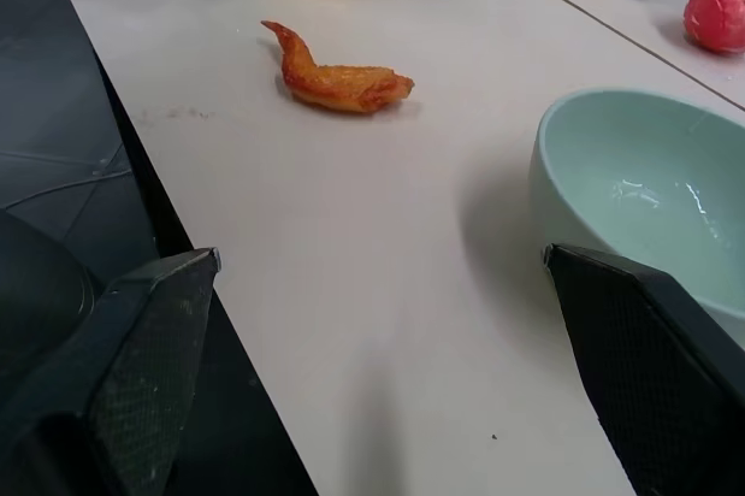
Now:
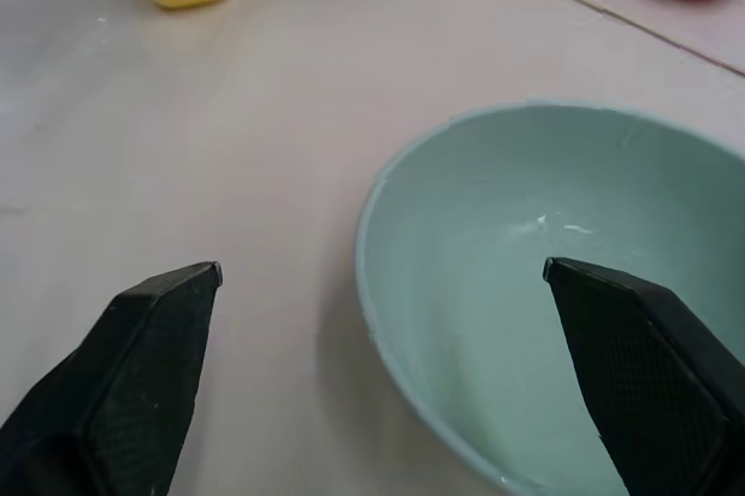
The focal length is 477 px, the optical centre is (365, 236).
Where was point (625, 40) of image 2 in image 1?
[664, 74]
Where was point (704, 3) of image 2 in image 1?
[722, 58]
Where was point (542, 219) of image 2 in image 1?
[620, 179]
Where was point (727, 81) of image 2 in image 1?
[741, 116]
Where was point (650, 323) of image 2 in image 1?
on the gripper
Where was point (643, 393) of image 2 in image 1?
on the gripper
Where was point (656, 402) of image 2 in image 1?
on the gripper
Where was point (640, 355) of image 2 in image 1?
on the gripper
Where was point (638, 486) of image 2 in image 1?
on the gripper
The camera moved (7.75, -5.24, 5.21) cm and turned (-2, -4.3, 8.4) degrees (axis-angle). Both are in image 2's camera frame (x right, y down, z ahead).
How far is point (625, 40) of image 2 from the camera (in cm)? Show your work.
Match in image 1: (664, 74)
Lens distortion: small
With the camera's turn undone = (664, 74) rotated by (2, 4.3, -8.4) degrees = (691, -1)
Disparity in x = 691 - 625 = 66 px
Pixels from centre = 691 - 365 = 326 px
Depth = (focal length × move right - pixels from centre × move ahead) / disparity = (477 × 7.75 - 326 × 5.21) / 66 = (3696.75 - 1698.46) / 66 = 1998.29 / 66 = 30.3 cm
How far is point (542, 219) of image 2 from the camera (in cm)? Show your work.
Match in image 1: (620, 179)
Lens distortion: small
With the camera's turn undone = (620, 179) rotated by (2, 4.3, -8.4) degrees = (657, 118)
Disparity in x = 657 - 542 = 115 px
Pixels from centre = 657 - 365 = 292 px
Depth = (focal length × move right - pixels from centre × move ahead) / disparity = (477 × 7.75 - 292 × 5.21) / 115 = (3696.75 - 1521.32) / 115 = 2175.43 / 115 = 18.9 cm
